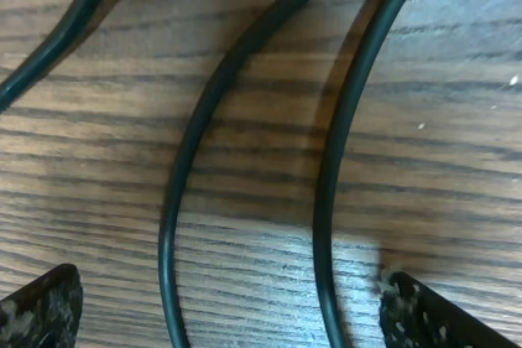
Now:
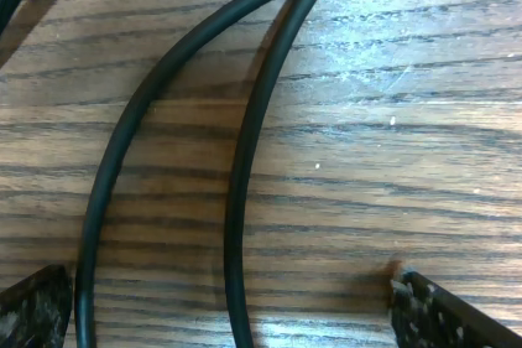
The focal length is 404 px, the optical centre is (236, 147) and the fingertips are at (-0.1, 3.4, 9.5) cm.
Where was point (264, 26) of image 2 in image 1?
out of view
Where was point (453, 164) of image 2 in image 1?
out of view
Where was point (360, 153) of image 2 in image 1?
[471, 115]
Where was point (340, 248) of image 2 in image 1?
[437, 211]
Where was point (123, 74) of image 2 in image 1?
[222, 26]
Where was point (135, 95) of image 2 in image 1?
[233, 49]
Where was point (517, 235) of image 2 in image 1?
out of view
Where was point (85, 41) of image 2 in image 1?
out of view
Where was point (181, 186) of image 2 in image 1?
[276, 141]
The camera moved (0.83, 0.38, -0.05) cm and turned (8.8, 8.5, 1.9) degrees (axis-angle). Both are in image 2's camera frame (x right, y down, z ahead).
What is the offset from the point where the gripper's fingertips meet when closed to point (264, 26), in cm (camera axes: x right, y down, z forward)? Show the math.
Match in image 1: out of view, so can't triangulate
Estimated depth: about 8.8 cm
Right of the camera = (x - centre x) * depth / focal length = (264 - 236) * 8.8 / 404 = 0.6 cm
Down from the camera = (y - centre y) * depth / focal length = (26 - 147) * 8.8 / 404 = -2.6 cm
Offset = (right, down, depth) - fingertips = (0.6, -2.6, 8.8) - (-0.1, 3.4, 9.5) = (0.7, -6.0, -0.7) cm
If I closed now, would that point be between the fingertips? no
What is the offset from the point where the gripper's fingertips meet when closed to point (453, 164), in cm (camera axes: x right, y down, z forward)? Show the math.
Match in image 1: out of view, so can't triangulate
Estimated depth: about 9.2 cm
Right of the camera = (x - centre x) * depth / focal length = (453 - 236) * 9.2 / 404 = 4.9 cm
Down from the camera = (y - centre y) * depth / focal length = (164 - 147) * 9.2 / 404 = 0.4 cm
Offset = (right, down, depth) - fingertips = (4.9, 0.4, 9.2) - (-0.1, 3.4, 9.5) = (5.0, -3.0, -0.3) cm
If I closed now, would that point be between the fingertips? no
